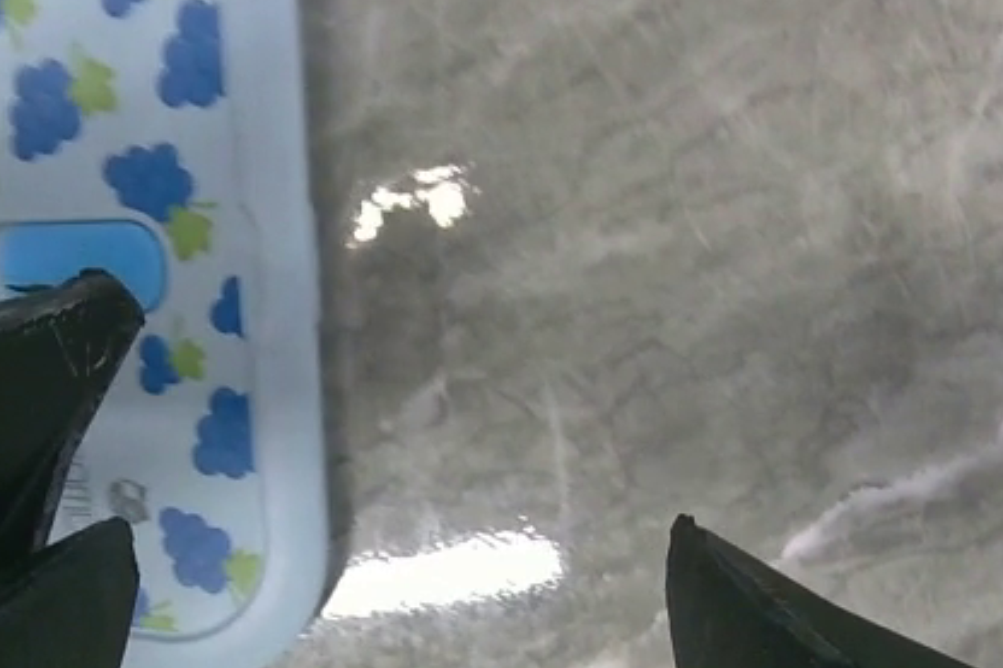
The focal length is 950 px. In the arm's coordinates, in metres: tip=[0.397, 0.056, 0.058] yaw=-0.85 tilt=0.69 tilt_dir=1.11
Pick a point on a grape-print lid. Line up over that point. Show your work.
Grape-print lid: at (75, 22)
Going straight down, the gripper lands at: (475, 466)
Offset right in the picture ≈ -0.077 m
Offset up in the picture ≈ 0.086 m
Picture right, in the arm's axes = (cos(yaw), sin(yaw)) = (cos(-0.85), sin(-0.85)) = (0.660, -0.751)
Picture up, in the arm's axes = (-sin(yaw), cos(yaw)) = (0.751, 0.660)
Move = offset right × picture right + offset up × picture up = -0.077 × (0.660, -0.751) + 0.086 × (0.751, 0.660) = (0.014, 0.115) m
Target = tip + move = (0.397, 0.056) + (0.014, 0.115) = (0.411, 0.171) m
Length of the move = √(0.014² + 0.115²) = 0.116 m
Lined up before the move (within 0.02 m)? 0.116 ≥ 0.02, so no
